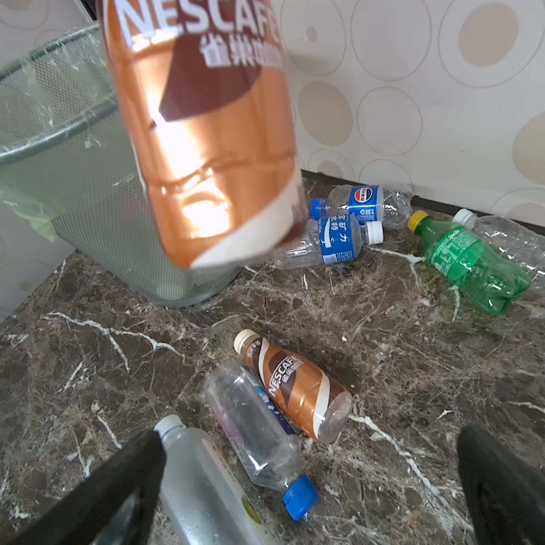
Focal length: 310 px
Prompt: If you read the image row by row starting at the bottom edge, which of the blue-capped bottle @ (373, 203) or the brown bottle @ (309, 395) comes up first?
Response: the brown bottle

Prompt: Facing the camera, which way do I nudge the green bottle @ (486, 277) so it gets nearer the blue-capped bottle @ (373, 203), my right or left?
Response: right

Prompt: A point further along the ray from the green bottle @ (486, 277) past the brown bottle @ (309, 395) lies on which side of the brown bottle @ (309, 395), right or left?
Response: left

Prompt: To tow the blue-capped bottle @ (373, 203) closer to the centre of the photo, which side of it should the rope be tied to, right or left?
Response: left

